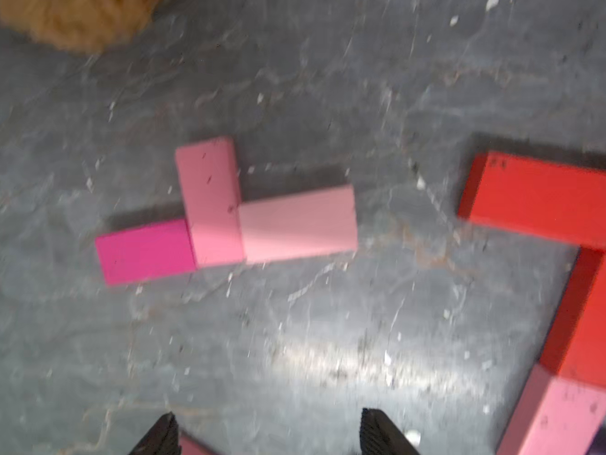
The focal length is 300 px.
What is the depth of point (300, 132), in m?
0.162
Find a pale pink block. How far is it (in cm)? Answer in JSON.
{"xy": [303, 224], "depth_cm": 15.7}
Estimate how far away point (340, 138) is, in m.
0.159
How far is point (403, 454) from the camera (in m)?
0.070
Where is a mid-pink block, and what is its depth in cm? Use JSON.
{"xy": [560, 411], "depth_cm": 15.2}
